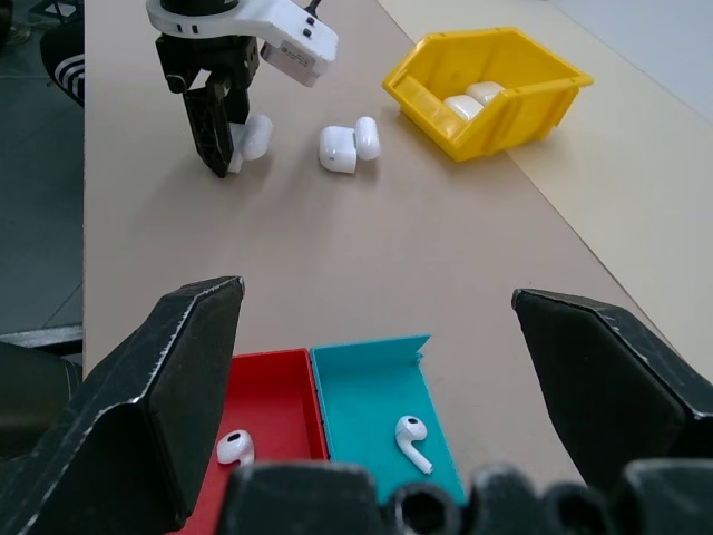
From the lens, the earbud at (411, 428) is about 23.4 cm away.
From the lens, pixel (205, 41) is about 27.8 cm away.
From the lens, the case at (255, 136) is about 35.0 cm away.
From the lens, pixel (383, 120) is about 44.8 cm away.
